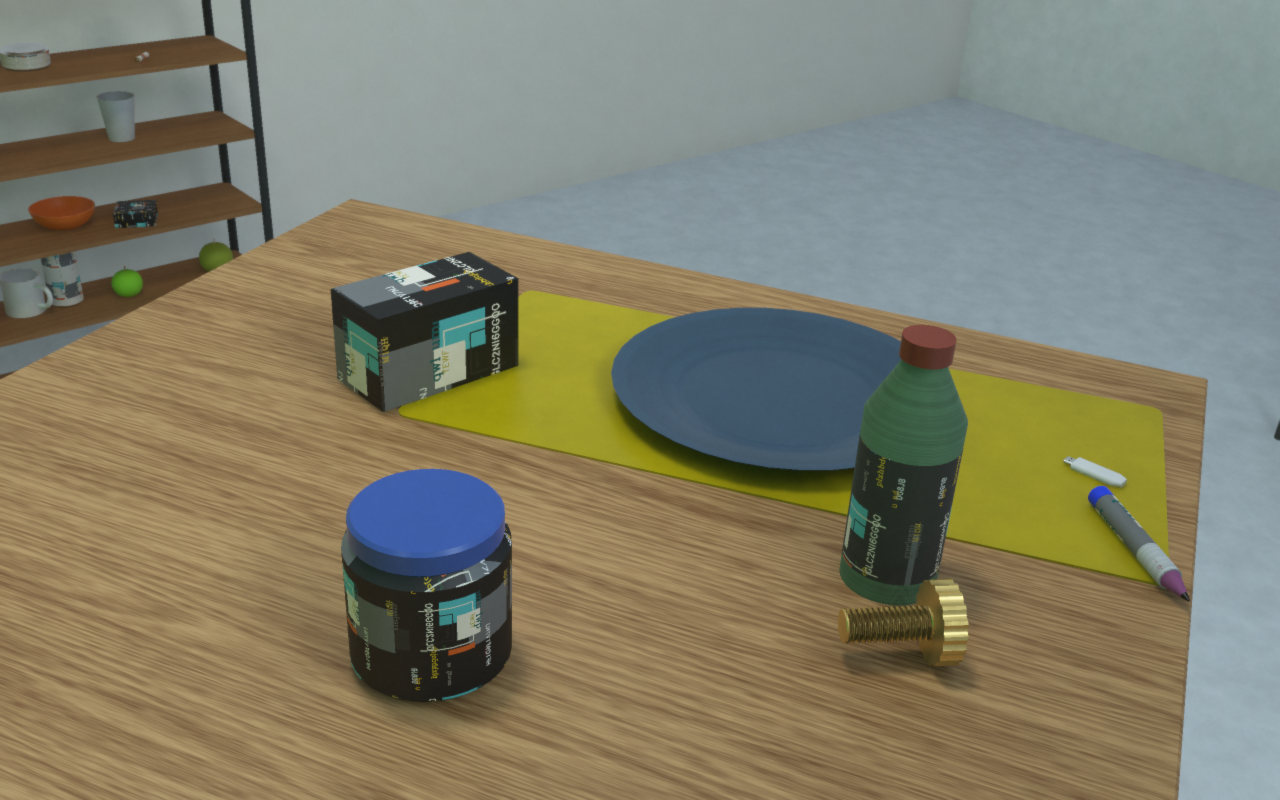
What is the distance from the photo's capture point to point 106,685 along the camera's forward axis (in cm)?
66.8

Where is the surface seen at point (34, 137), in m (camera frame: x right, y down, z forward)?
(-1.349, -0.585, 2.827)

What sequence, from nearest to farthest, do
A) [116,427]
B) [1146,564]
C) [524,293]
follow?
[1146,564] → [116,427] → [524,293]

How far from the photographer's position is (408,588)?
62.7 centimetres

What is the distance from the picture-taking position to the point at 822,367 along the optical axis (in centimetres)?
101.8

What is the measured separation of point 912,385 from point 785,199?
10.696 feet

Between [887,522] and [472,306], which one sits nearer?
[887,522]

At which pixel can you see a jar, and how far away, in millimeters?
[428,584], 628 millimeters

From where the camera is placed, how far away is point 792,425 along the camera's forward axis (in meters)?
0.933

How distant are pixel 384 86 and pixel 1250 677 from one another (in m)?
2.468

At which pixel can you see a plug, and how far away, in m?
(1096, 471), 0.893 m

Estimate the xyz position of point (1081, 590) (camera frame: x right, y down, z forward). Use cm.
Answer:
(27.2, 11.7, 78.2)

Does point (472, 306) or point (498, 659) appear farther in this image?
point (472, 306)

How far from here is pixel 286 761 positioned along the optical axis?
0.627m

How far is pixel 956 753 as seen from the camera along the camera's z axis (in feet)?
2.146

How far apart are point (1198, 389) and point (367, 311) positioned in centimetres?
66.1

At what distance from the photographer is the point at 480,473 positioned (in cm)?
86.7

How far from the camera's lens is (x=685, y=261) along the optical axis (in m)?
3.426

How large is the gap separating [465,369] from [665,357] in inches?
6.23
